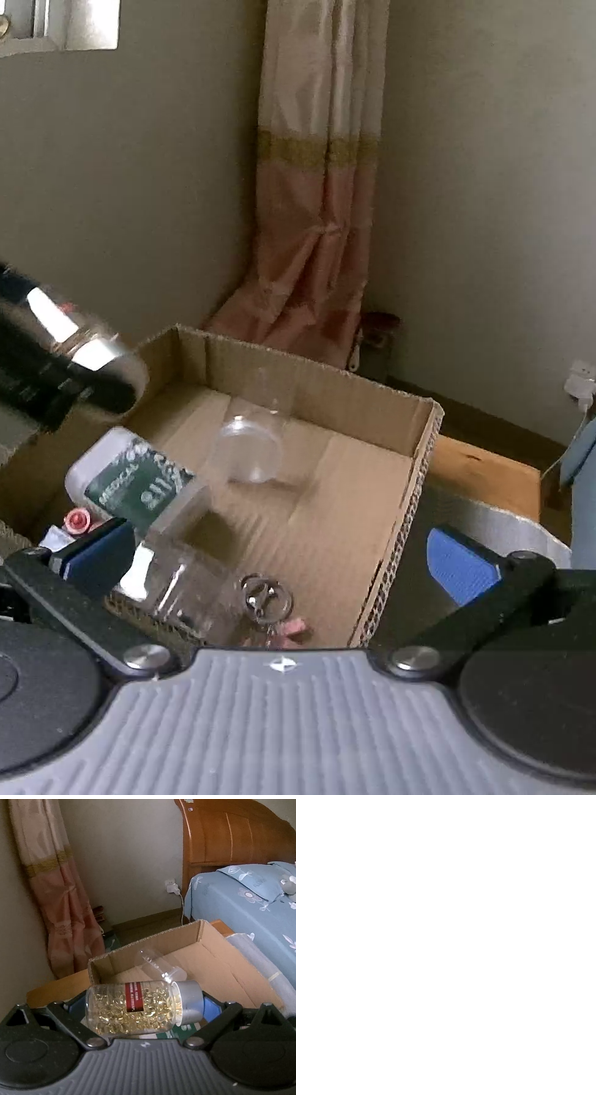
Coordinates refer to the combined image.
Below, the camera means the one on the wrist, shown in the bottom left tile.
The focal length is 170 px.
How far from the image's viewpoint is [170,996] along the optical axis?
0.399 ft

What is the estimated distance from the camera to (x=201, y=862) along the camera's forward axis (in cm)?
95.0

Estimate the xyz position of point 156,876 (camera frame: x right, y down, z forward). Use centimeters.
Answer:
(6.3, -50.1, 112.8)

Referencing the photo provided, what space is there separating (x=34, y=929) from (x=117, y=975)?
51.9 centimetres

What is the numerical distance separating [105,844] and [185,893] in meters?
0.626

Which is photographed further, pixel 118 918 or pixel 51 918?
pixel 118 918

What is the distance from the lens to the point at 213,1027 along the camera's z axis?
0.068m

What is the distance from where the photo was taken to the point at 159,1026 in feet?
0.357

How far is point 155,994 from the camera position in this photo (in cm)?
12.1

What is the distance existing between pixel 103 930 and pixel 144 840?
630 mm

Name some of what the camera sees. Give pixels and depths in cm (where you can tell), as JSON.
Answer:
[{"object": "empty clear bottle", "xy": [158, 967]}, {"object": "capsule bottle", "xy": [138, 1006], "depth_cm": 11.4}, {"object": "cardboard box", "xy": [192, 963], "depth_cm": 34.5}]

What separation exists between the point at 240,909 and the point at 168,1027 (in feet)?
2.524

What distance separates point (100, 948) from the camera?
2.936 ft

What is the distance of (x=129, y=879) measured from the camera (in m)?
1.066

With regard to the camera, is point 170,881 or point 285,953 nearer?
point 285,953

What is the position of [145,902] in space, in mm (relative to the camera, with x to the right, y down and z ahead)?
(-21, -326, 1238)

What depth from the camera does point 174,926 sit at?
1.331 m

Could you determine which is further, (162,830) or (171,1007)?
(162,830)
